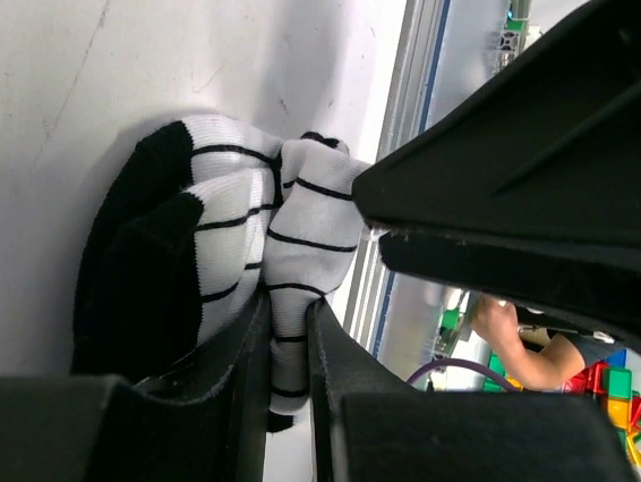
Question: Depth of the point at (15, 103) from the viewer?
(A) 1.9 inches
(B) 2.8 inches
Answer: (B)

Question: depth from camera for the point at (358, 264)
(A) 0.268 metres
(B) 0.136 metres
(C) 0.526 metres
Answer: (A)

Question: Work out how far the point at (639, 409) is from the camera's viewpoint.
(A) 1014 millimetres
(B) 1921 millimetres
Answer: (B)

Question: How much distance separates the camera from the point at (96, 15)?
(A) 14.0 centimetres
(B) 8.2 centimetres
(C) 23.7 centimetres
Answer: (B)

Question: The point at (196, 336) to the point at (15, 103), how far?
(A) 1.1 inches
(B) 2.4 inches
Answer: (B)

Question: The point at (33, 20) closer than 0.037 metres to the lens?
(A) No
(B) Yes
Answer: (A)

